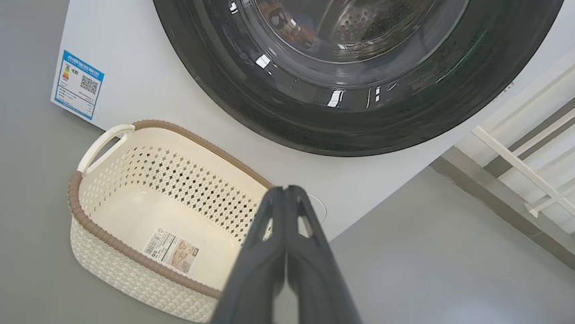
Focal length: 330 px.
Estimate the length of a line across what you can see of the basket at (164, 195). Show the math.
Actual span ~ 22.7 cm
Opposite edges: (120, 290), (193, 134)
Span in the image = sqrt((193 - 120)**2 + (290 - 134)**2) = 172 px
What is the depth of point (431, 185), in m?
1.25
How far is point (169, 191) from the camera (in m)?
0.55
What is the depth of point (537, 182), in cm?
146.5
